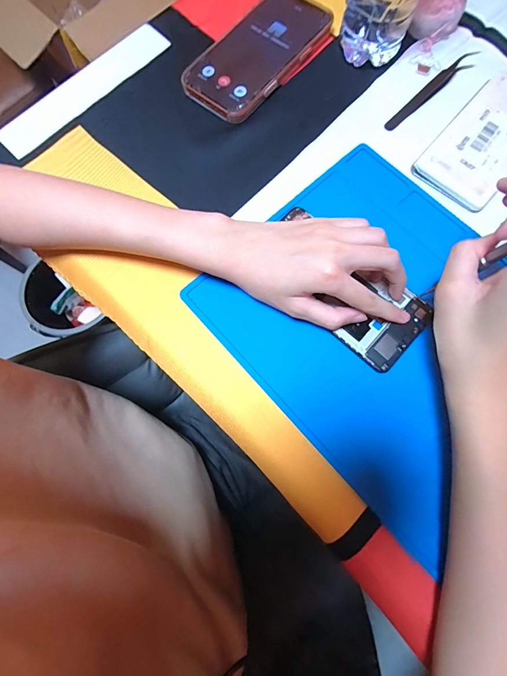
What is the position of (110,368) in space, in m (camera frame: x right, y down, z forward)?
(-0.205, 0.044, 0.471)

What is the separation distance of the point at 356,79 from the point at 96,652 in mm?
530

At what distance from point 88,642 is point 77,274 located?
0.904 ft

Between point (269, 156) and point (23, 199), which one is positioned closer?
point (23, 199)

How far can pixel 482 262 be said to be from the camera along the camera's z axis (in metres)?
0.21

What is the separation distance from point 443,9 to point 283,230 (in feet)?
1.01

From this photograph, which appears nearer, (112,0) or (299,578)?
(299,578)

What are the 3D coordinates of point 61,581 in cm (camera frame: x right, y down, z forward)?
(-13.0, 16.5, 22.6)

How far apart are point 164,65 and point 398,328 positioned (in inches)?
14.63

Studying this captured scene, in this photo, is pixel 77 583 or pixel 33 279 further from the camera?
pixel 33 279

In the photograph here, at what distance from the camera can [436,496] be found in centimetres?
22.9

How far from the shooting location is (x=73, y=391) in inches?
13.32

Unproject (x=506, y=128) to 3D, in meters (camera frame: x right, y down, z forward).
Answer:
(0.233, -0.193, 0.302)

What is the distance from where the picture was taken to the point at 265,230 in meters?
0.25

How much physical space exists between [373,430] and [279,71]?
13.92 inches

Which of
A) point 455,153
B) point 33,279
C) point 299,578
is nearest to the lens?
point 455,153

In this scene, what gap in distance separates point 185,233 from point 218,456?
32.1 centimetres

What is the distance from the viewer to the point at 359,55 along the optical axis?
0.33 m

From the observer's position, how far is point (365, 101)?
1.092 feet

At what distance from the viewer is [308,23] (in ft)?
1.11

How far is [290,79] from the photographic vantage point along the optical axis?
1.112 ft

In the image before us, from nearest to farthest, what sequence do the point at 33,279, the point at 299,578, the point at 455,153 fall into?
the point at 455,153, the point at 299,578, the point at 33,279

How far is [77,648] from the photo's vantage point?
20.9cm
